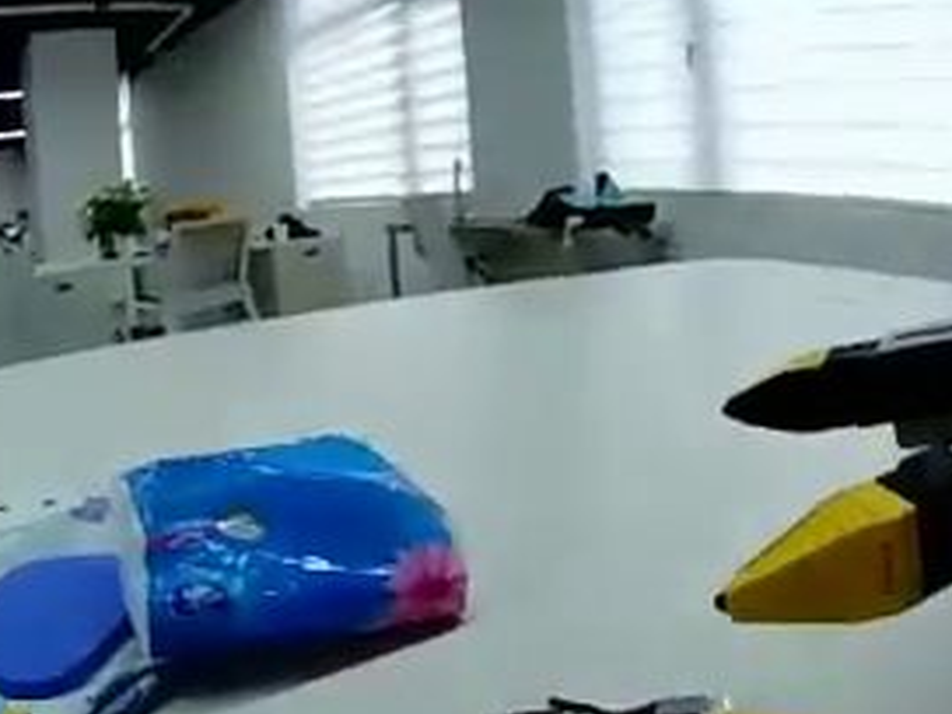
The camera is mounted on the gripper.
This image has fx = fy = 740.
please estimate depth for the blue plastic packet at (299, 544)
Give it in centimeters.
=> Estimated at 29.1 cm.
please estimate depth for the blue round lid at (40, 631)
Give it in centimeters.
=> Estimated at 27.6 cm.
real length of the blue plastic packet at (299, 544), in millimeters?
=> Maybe 124 mm.
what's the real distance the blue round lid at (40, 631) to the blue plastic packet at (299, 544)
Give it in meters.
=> 0.119 m or so.
